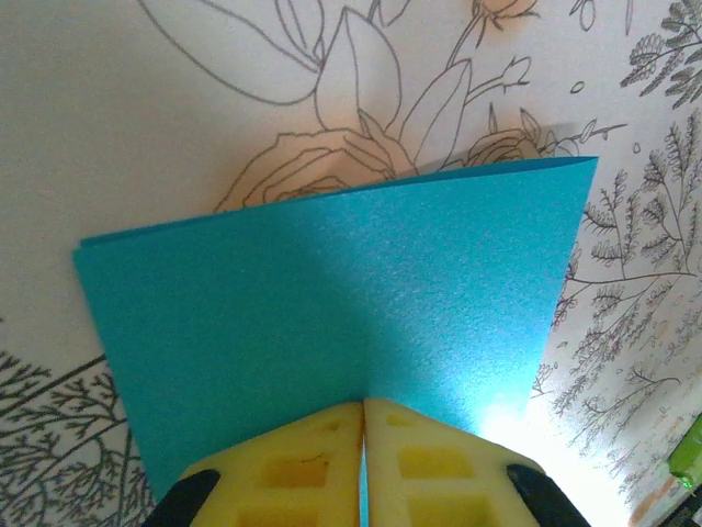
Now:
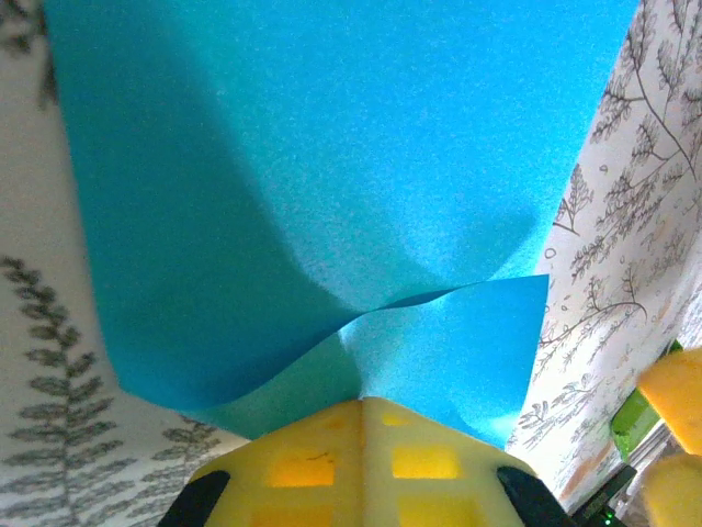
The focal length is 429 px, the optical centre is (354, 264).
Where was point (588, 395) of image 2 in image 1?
[623, 460]
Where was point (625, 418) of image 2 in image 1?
[683, 457]
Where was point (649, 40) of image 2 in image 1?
[580, 256]
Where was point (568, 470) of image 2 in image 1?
[624, 513]
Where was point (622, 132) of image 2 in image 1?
[576, 314]
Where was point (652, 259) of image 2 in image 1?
[662, 348]
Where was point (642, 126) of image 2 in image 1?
[599, 297]
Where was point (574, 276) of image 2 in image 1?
[561, 411]
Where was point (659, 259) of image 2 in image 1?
[674, 343]
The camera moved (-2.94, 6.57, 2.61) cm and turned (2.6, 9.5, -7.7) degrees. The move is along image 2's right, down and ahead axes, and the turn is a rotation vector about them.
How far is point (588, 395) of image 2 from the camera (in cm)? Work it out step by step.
Same point in image 1: (623, 460)
Lens distortion: small
With the camera's turn undone = (623, 460) rotated by (-2.6, -9.5, 7.7) degrees = (510, 495)
Shift in y = 495 - 395 = 100 px
Pixels from centre = 495 - 264 = 231 px
Depth = (focal length * move down - pixels from centre * move ahead) / shift = (429 * 6.57 - 231 * 2.61) / 100 = (2818.53 - 602.91) / 100 = 2215.62 / 100 = 22.2 cm
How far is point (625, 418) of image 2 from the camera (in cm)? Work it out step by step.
Same point in image 1: (683, 457)
Lens distortion: small
With the camera's turn undone = (683, 457) rotated by (-2.6, -9.5, 7.7) degrees = (561, 495)
Shift in y = 495 - 418 = 77 px
Pixels from centre = 495 - 264 = 231 px
Depth = (focal length * move down - pixels from centre * move ahead) / shift = (429 * 6.57 - 231 * 2.61) / 77 = (2818.53 - 602.91) / 77 = 2215.62 / 77 = 28.8 cm
